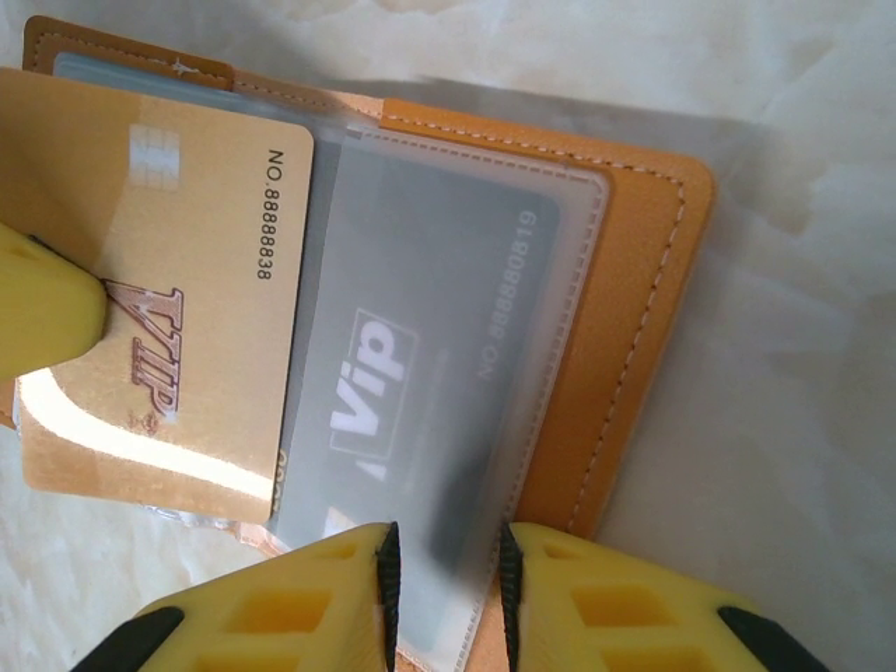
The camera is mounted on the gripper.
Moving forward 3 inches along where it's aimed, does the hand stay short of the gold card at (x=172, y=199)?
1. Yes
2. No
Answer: 2
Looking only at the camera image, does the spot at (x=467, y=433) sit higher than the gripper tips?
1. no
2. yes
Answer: 2
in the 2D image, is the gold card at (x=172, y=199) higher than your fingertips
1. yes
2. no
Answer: 1
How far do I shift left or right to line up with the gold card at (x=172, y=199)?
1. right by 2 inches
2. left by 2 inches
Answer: 2
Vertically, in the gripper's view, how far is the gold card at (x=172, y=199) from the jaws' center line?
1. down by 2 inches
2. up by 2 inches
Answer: 2
